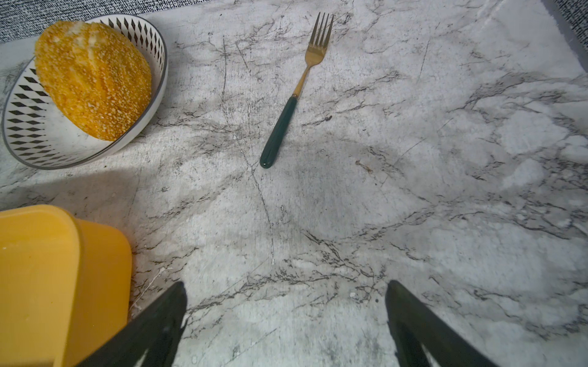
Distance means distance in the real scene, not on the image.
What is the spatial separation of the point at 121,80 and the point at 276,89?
0.541 feet

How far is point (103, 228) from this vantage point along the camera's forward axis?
186 millimetres

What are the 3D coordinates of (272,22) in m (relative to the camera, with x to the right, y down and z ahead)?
(-0.020, -0.208, 0.294)

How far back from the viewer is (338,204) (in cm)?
20.2

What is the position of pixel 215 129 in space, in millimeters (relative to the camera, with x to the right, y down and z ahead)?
(-86, -55, 247)

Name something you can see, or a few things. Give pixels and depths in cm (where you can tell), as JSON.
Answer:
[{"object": "yellow storage box", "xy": [48, 279], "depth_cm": 21.2}, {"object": "green-handled fork", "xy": [296, 92], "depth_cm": 24.1}, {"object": "marble desk", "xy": [446, 190], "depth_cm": 19.4}, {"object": "seeded bread roll", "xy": [92, 75], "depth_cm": 20.3}, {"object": "patterned plate", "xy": [19, 104]}]

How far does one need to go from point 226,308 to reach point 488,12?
16.94 inches

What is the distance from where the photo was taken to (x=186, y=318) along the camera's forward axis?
0.615 feet

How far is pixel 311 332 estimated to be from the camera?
0.17 meters

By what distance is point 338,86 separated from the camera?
245mm

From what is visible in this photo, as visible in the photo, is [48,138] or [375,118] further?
[48,138]

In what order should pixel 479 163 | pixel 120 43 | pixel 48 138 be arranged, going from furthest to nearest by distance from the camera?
pixel 48 138, pixel 120 43, pixel 479 163

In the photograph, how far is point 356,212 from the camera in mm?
198

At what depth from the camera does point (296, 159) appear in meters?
0.22

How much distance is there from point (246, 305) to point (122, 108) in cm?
22.4

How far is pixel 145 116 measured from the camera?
0.726 ft

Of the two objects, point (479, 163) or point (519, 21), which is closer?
point (479, 163)

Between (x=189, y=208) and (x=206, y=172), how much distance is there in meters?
0.04
